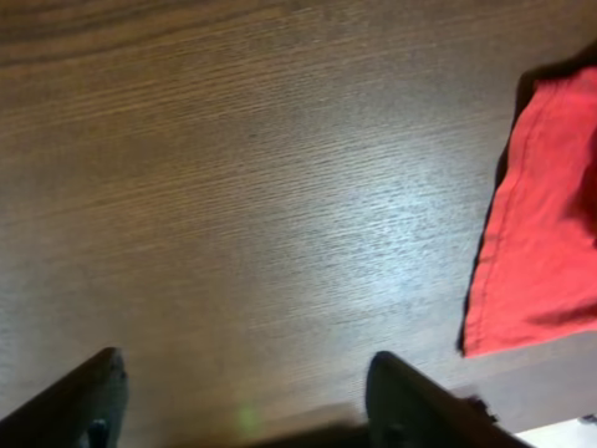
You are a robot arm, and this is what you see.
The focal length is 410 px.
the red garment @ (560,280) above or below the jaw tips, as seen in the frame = Above
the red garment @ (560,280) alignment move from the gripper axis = Right 0.219 m, down 0.082 m
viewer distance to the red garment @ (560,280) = 0.279 m
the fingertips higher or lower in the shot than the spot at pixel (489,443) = Higher
